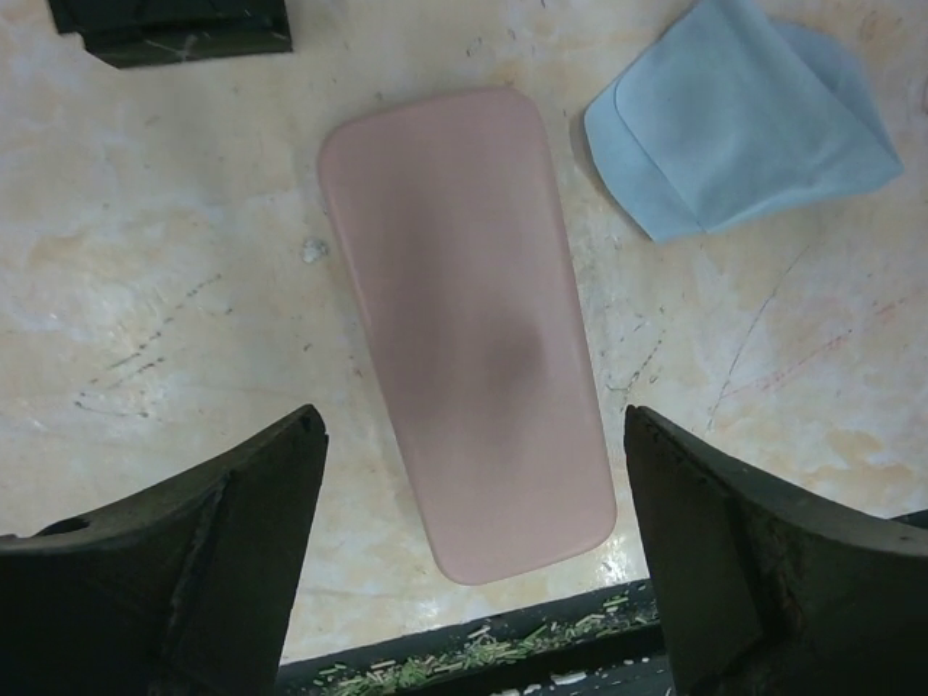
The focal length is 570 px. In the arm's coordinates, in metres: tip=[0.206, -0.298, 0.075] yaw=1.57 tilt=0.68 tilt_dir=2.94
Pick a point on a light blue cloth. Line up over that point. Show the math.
Light blue cloth: at (743, 119)
Where the gripper would land: (459, 388)
Gap right in the image ≈ 0.101 m
Gap up in the image ≈ 0.086 m
Image right, in the arm's axes = (cos(yaw), sin(yaw)) = (cos(1.57), sin(1.57)) = (0.001, 1.000)
Image up, in the arm's axes = (-sin(yaw), cos(yaw)) = (-1.000, 0.001)
Move = gap right × image right + gap up × image up = 0.101 × (0.001, 1.000) + 0.086 × (-1.000, 0.001) = (-0.086, 0.101) m
Goal = tip + move = (0.206, -0.298) + (-0.086, 0.101) = (0.120, -0.197) m
Length of the move = √((-0.086)² + 0.101²) = 0.133 m
Lined up before the move (within 0.02 m)? 0.133 ≥ 0.02, so no
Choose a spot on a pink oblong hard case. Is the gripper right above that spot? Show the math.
Pink oblong hard case: at (440, 187)
Where the gripper would land: (459, 388)
Gap right in the image ≈ -0.005 m
Gap up in the image ≈ 0.061 m
Image right, in the arm's axes = (cos(yaw), sin(yaw)) = (cos(1.57), sin(1.57)) = (0.001, 1.000)
Image up, in the arm's axes = (-sin(yaw), cos(yaw)) = (-1.000, 0.001)
Move = gap right × image right + gap up × image up = -0.005 × (0.001, 1.000) + 0.061 × (-1.000, 0.001) = (-0.061, -0.005) m
Goal = tip + move = (0.206, -0.298) + (-0.061, -0.005) = (0.145, -0.303) m
Length of the move = √((-0.061)² + (-0.005)²) = 0.061 m
Lined up (within 0.02 m)? 0.061 ≥ 0.02, so no
